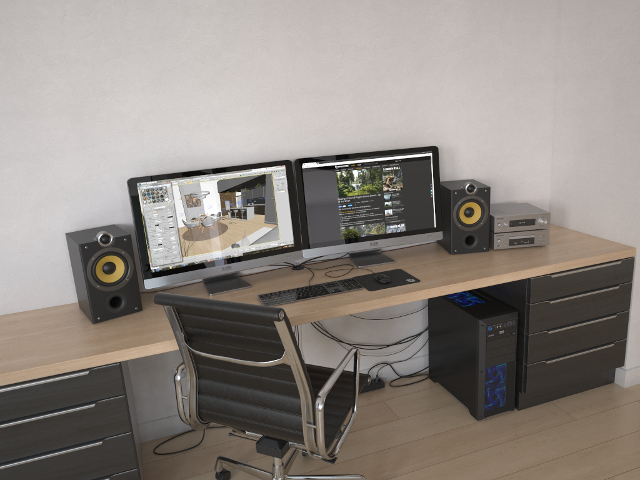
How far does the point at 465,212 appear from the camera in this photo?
107 inches

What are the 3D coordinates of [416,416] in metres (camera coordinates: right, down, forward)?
(0.48, 0.87, 2.73)

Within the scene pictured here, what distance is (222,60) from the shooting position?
7.85 ft

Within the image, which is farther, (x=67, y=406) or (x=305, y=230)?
(x=305, y=230)

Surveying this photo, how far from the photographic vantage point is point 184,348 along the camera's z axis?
189 cm

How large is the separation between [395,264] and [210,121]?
3.54 ft

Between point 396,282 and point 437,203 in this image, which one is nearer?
point 396,282

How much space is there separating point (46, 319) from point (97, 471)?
2.12 ft

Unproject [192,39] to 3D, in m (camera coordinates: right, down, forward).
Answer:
(-0.54, -0.85, 2.33)

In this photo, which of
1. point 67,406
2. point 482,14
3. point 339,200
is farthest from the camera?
point 482,14

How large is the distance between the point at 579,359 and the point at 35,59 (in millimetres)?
2766

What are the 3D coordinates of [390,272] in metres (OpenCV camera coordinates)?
(0.32, 0.15, 2.55)

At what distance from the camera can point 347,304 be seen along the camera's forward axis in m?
2.21

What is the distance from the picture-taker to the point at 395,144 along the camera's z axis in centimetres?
277

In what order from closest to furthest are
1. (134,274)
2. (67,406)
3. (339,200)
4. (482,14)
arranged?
(67,406) < (134,274) < (339,200) < (482,14)

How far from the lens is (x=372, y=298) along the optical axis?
88.9 inches

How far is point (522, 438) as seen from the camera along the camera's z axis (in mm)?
2518

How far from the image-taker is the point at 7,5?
2.08 m

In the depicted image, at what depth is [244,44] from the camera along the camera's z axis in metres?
2.41

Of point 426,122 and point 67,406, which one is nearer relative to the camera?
point 67,406

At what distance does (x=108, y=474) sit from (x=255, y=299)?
0.85m

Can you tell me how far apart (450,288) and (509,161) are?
1042 millimetres

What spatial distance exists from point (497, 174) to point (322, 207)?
1073 millimetres
